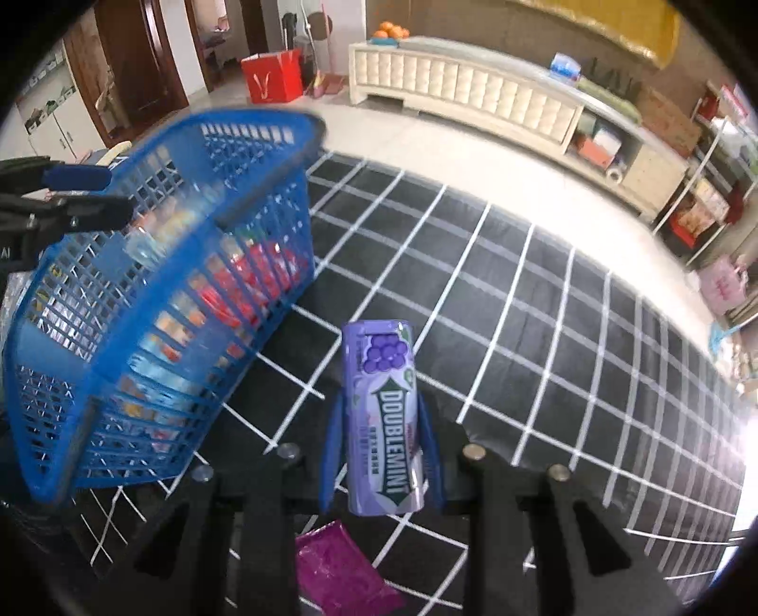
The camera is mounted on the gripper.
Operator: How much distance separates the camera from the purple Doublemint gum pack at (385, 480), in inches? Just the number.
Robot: 3.8
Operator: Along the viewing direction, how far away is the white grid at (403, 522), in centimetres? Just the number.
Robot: 15.2
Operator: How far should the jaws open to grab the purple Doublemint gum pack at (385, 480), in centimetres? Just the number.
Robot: 2.5
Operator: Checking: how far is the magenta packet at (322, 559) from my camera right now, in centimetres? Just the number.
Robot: 13.4
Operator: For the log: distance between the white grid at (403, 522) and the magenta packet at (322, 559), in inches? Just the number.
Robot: 2.3
